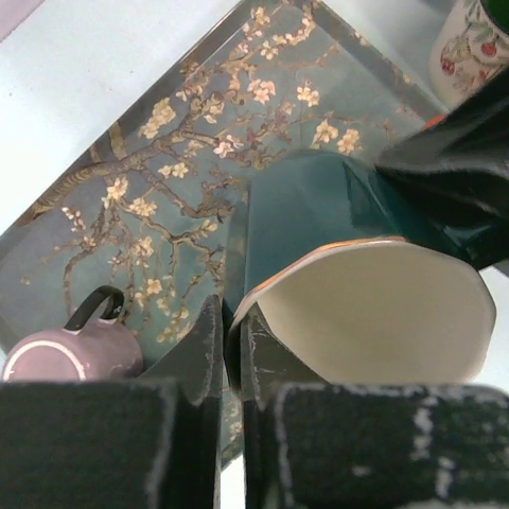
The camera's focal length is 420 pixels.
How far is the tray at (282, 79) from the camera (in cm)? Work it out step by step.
True span: about 45.2 cm
Opposite edges: (9, 349), (362, 37)
Apparent span = sqrt((362 - 9)^2 + (349 - 37)^2) = 471 px
Depth = focal length * true span / apparent span = 420 * 45.2 / 471 = 40.3 cm
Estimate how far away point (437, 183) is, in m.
0.142
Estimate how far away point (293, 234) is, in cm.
12.6
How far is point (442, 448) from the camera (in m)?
0.031
